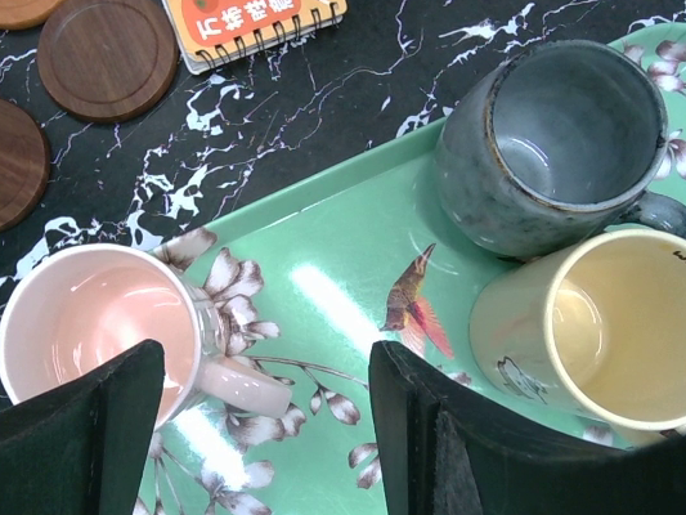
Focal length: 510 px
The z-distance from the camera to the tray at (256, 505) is 11.4 inches.
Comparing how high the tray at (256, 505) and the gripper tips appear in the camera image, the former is lower.
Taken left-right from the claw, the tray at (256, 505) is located 0.5 inches to the left.
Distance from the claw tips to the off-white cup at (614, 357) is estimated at 8.8 inches.
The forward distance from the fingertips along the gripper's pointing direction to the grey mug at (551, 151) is 6.4 inches.
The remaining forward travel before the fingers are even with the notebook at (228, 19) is 9.7 inches.
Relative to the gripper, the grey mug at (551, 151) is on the right.
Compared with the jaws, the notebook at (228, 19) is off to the left.
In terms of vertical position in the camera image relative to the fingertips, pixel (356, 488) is further down.
